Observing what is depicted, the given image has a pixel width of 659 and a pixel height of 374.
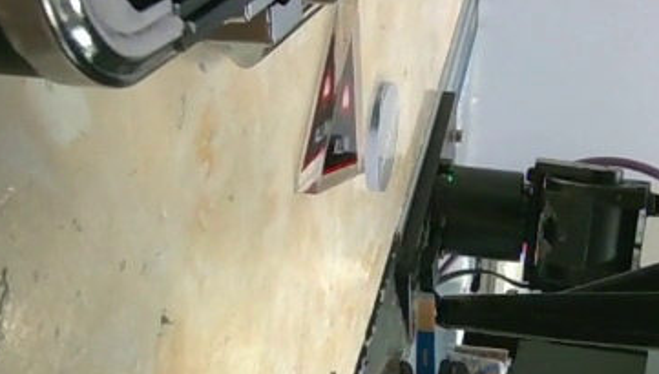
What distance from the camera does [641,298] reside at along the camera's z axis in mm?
130

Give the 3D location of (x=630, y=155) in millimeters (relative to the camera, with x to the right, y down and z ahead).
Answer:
(324, -34, 823)

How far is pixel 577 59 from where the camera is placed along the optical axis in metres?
0.777

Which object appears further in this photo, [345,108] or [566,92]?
[566,92]

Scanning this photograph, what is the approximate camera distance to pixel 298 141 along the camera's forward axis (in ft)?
0.803

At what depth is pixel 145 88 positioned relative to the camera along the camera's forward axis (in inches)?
5.86

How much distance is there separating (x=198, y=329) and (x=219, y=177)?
0.115ft

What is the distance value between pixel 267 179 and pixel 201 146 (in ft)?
0.152

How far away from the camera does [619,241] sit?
47.5 centimetres

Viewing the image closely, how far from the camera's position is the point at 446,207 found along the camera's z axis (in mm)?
522

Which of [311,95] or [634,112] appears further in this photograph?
[634,112]

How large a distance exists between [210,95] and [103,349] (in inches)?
2.42

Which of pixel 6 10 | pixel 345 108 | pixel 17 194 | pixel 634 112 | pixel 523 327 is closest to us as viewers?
pixel 6 10

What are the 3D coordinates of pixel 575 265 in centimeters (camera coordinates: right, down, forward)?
(15.6, 4.9, 48.4)

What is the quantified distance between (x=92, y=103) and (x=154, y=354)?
0.181ft

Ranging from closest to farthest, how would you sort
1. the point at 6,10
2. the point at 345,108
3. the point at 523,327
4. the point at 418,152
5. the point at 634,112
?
the point at 6,10 < the point at 523,327 < the point at 345,108 < the point at 418,152 < the point at 634,112

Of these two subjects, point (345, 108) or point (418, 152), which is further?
point (418, 152)

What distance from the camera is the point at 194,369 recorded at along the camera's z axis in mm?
183

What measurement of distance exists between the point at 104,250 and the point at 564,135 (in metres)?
0.759

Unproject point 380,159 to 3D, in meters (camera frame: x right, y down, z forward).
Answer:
(0.024, -0.012, 0.368)

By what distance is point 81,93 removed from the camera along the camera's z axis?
0.129 m

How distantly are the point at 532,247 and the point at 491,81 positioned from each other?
1.129 ft

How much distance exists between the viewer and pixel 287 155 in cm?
23.5
